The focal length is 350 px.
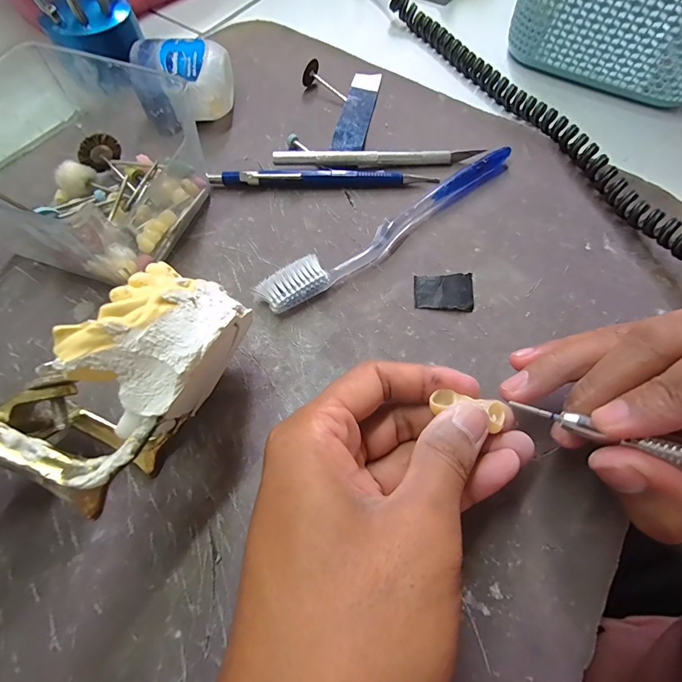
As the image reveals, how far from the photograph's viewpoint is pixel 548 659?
0.133 metres

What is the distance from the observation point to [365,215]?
21.8 cm

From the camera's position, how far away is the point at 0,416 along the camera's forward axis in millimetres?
121

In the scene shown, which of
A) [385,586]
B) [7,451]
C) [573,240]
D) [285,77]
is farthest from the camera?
[285,77]

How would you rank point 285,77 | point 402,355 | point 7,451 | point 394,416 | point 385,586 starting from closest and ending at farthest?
point 385,586
point 7,451
point 394,416
point 402,355
point 285,77

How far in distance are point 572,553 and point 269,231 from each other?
0.709 ft

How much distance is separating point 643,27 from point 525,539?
0.323 m

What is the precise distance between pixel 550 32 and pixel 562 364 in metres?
0.269

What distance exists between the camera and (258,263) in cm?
20.2

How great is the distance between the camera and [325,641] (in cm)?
7.4

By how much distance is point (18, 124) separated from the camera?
0.607ft

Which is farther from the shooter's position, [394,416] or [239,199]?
[239,199]

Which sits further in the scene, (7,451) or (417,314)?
(417,314)

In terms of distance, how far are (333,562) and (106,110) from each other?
26.9 centimetres

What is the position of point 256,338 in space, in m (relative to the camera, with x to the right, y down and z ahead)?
(-0.044, -0.001, 0.183)

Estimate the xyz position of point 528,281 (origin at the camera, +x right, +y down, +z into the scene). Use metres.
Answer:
(0.106, -0.034, 0.202)

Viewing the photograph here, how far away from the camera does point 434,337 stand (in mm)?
186

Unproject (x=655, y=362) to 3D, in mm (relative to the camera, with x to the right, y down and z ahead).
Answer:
(102, 7, 116)

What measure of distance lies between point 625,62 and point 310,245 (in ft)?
0.870

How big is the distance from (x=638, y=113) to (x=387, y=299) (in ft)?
0.870

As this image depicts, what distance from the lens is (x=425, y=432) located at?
5.06 inches

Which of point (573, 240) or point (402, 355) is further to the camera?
point (573, 240)

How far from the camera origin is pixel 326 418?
12.0cm
